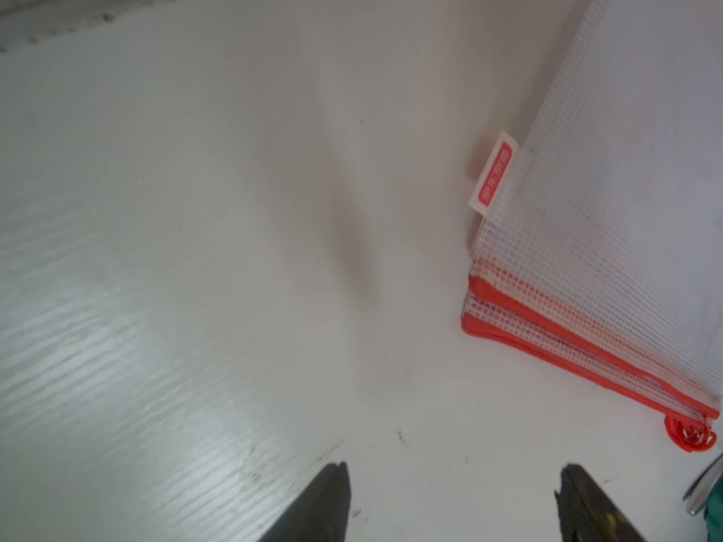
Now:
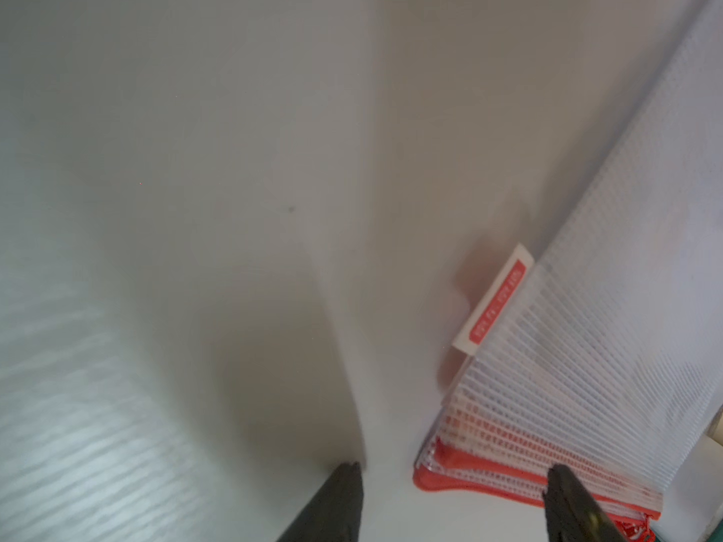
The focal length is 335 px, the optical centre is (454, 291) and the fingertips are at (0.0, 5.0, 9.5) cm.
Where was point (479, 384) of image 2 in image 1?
[493, 239]
